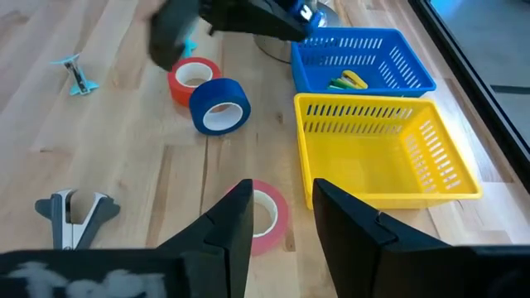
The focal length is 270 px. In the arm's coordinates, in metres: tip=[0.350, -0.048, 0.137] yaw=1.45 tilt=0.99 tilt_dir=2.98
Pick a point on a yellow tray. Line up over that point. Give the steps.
Yellow tray: at (376, 144)
Spot straight below the gripper: (265, 272)
Offset right in the image ~ 0.129 m
Offset up in the image ~ 0.140 m
Image right, in the arm's axes = (cos(yaw), sin(yaw)) = (cos(1.45), sin(1.45)) = (0.121, 0.993)
Image up, in the arm's axes = (-sin(yaw), cos(yaw)) = (-0.993, 0.121)
Move = offset right * image right + offset up * image up = 0.129 * (0.121, 0.993) + 0.140 * (-0.993, 0.121) = (-0.123, 0.145) m
Goal = tip + move = (0.350, -0.048) + (-0.123, 0.145) = (0.227, 0.097) m
Length of the move = sqrt((-0.123)**2 + 0.145**2) = 0.190 m
Lined up already (within 0.02 m)? 0.190 >= 0.02, so no
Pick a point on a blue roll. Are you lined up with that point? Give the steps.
Blue roll: at (219, 93)
Spot straight below the gripper: (265, 272)
Offset right in the image ~ -0.049 m
Offset up in the image ~ 0.144 m
Image right, in the arm's axes = (cos(yaw), sin(yaw)) = (cos(1.45), sin(1.45)) = (0.121, 0.993)
Image up, in the arm's axes = (-sin(yaw), cos(yaw)) = (-0.993, 0.121)
Move = offset right * image right + offset up * image up = -0.049 * (0.121, 0.993) + 0.144 * (-0.993, 0.121) = (-0.149, -0.031) m
Goal = tip + move = (0.350, -0.048) + (-0.149, -0.031) = (0.201, -0.079) m
Length of the move = sqrt((-0.149)**2 + (-0.031)**2) = 0.152 m
Lined up (within 0.02 m)? 0.152 >= 0.02, so no
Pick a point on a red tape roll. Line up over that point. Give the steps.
Red tape roll: at (194, 69)
Spot straight below the gripper: (265, 272)
Offset right in the image ~ -0.089 m
Offset up in the image ~ 0.222 m
Image right, in the arm's axes = (cos(yaw), sin(yaw)) = (cos(1.45), sin(1.45)) = (0.121, 0.993)
Image up, in the arm's axes = (-sin(yaw), cos(yaw)) = (-0.993, 0.121)
Move = offset right * image right + offset up * image up = -0.089 * (0.121, 0.993) + 0.222 * (-0.993, 0.121) = (-0.231, -0.062) m
Goal = tip + move = (0.350, -0.048) + (-0.231, -0.062) = (0.119, -0.110) m
Length of the move = sqrt((-0.231)**2 + (-0.062)**2) = 0.239 m
Lined up already (within 0.02 m)? 0.239 >= 0.02, so no
